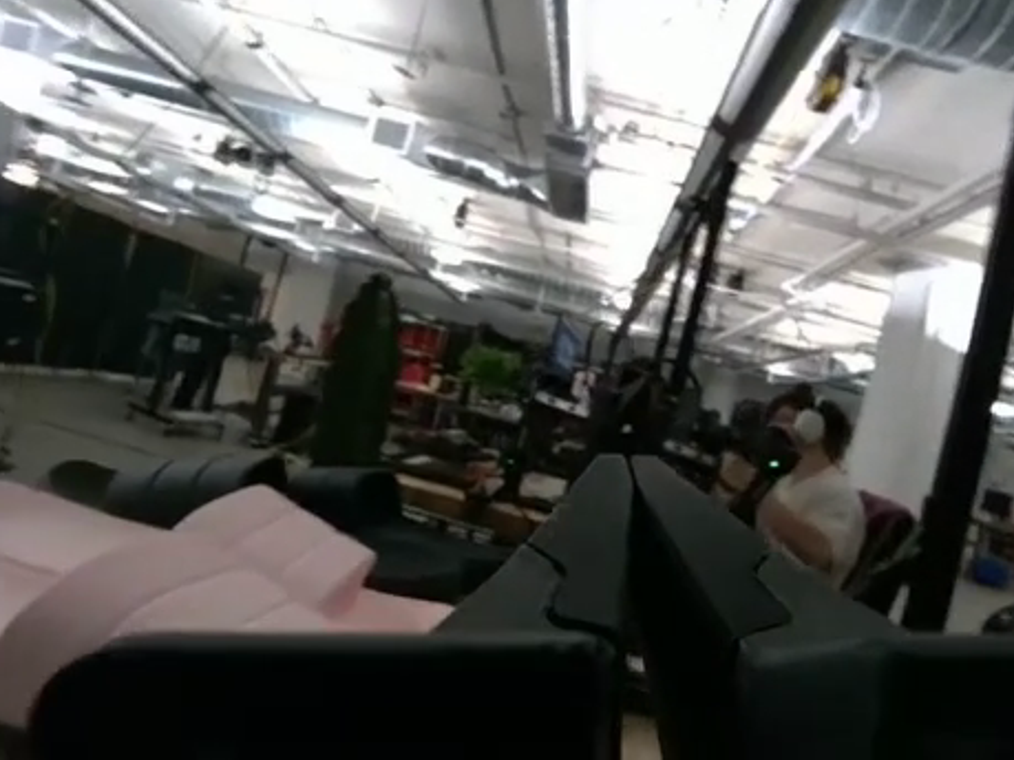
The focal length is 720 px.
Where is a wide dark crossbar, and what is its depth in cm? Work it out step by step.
Location: (305, 694)
Opposite edges: (40, 695), (613, 695)
Size in the image = 613 - 40 = 573 px
Real size ≈ 2.8 cm
Distance from the camera = focal length * real size / size in the image = 720 * 2.8 / 573 = 3.5 cm
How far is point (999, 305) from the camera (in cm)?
75.2
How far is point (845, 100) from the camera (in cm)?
414.5
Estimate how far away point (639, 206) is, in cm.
569.3
